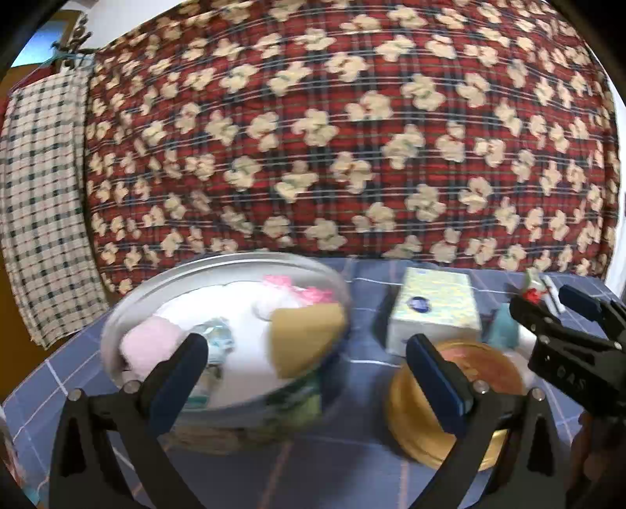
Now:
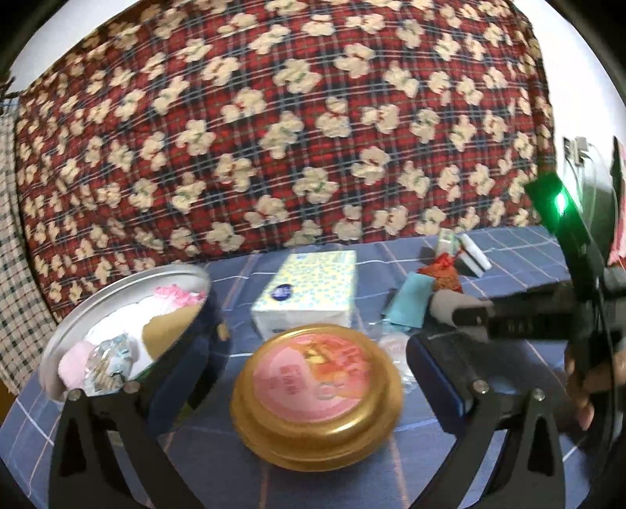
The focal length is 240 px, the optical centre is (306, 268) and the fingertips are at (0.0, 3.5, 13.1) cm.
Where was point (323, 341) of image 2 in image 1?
[474, 356]
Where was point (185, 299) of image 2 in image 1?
[309, 294]
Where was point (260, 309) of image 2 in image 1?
[400, 318]
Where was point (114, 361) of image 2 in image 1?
[211, 350]
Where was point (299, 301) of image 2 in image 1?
[440, 316]
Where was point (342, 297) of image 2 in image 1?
[475, 318]
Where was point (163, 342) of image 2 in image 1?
[310, 340]
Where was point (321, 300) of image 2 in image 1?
[459, 318]
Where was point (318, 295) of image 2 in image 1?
[455, 313]
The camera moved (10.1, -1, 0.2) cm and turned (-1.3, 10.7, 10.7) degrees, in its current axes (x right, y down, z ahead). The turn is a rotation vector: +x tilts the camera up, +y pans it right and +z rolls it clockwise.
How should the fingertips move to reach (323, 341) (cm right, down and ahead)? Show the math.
Match in image 1: (474, 356)
Lens distortion: too large to triangulate
Estimated depth ≈ 16.7 cm
Right of the camera ≈ 1.2 cm
Down from the camera ≈ 5.3 cm
From the fingertips = (right, down, depth) − fingertips = (1.2, 5.3, 16.7) − (0.0, 3.5, 13.1) = (1.2, 1.8, 3.6) cm
Between the fingers? no
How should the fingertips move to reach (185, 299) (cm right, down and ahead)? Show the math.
Match in image 1: (309, 294)
Lens distortion: too large to triangulate
Estimated depth ≈ 24.1 cm
Right of the camera ≈ -13.4 cm
Down from the camera ≈ 3.5 cm
From the fingertips = (right, down, depth) − fingertips = (-13.4, 3.5, 24.1) − (0.0, 3.5, 13.1) = (-13.4, 0.0, 11.0) cm
Between the fingers? no
